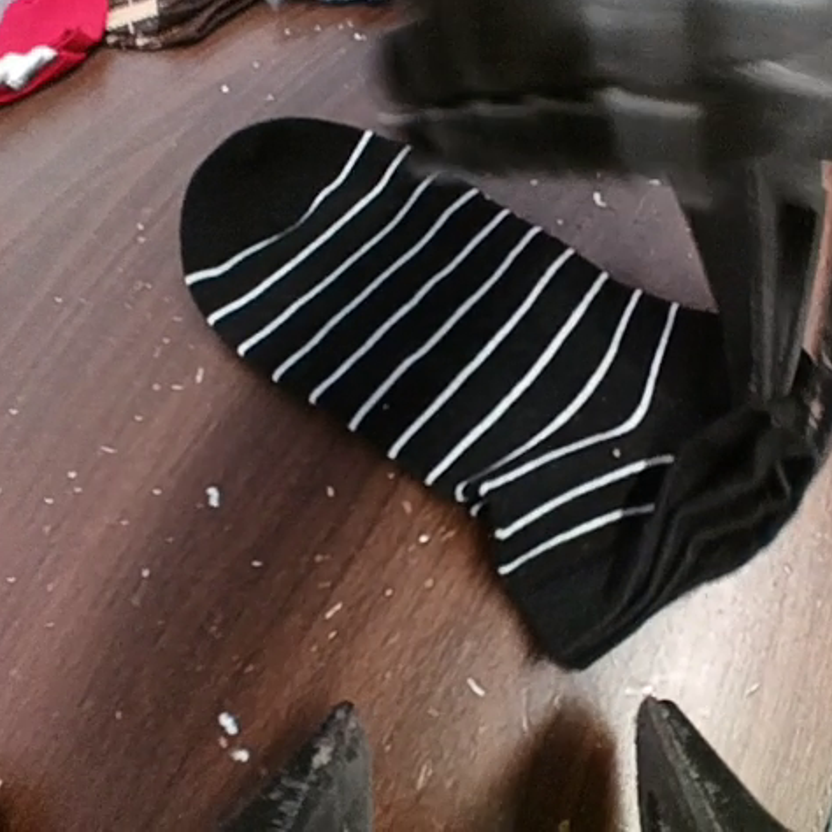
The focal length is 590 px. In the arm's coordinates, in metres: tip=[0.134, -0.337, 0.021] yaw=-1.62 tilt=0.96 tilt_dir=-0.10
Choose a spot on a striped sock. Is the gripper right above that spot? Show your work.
Striped sock: pixel (525, 383)
Going straight down, the gripper lands at: (497, 729)
Gap right in the picture ≈ 0.005 m
Gap up in the picture ≈ 0.073 m
Picture right, in the arm's axes = (cos(yaw), sin(yaw)) = (cos(-1.62), sin(-1.62)) = (-0.049, -0.999)
Picture up, in the arm's axes = (-sin(yaw), cos(yaw)) = (0.999, -0.049)
Move = gap right * picture right + gap up * picture up = 0.005 * (-0.049, -0.999) + 0.073 * (0.999, -0.049) = (0.073, -0.009) m
New position = tip + move = (0.134, -0.337) + (0.073, -0.009) = (0.207, -0.346) m
Distance to move = sqrt(0.073^2 + (-0.009)^2) = 0.074 m
Lined up (within 0.02 m)? 0.074 >= 0.02, so no
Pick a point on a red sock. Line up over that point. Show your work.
Red sock: pixel (62, 20)
Going straight down, the gripper lands at: (497, 729)
Gap right in the picture ≈ -0.247 m
Gap up in the picture ≈ 0.301 m
Picture right, in the arm's axes = (cos(yaw), sin(yaw)) = (cos(-1.62), sin(-1.62)) = (-0.049, -0.999)
Picture up, in the arm's axes = (-sin(yaw), cos(yaw)) = (0.999, -0.049)
Move = gap right * picture right + gap up * picture up = -0.247 * (-0.049, -0.999) + 0.301 * (0.999, -0.049) = (0.313, 0.232) m
New position = tip + move = (0.134, -0.337) + (0.313, 0.232) = (0.447, -0.105) m
Distance to move = sqrt(0.313^2 + 0.232^2) = 0.390 m
Lined up before the move (within 0.02 m)? 0.390 >= 0.02, so no
